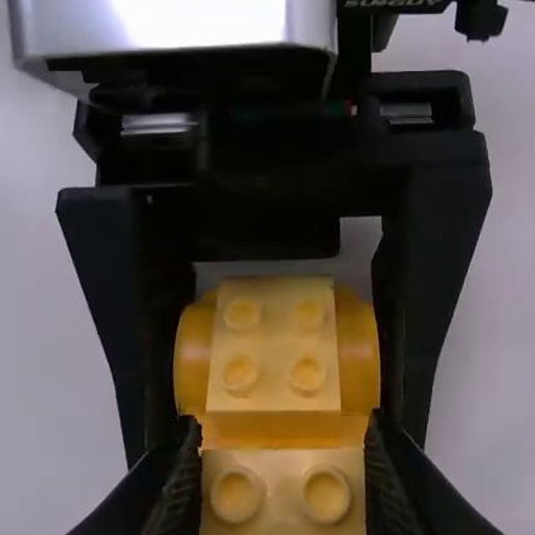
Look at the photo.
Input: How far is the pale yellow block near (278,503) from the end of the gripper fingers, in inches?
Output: about 0.4 inches
